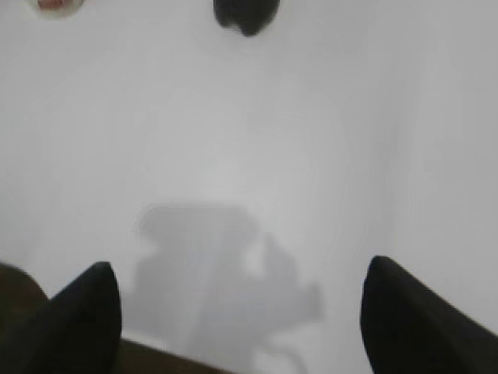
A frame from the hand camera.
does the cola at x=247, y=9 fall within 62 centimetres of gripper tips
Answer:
Yep
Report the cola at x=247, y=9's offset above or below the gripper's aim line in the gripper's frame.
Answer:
5.6 centimetres up
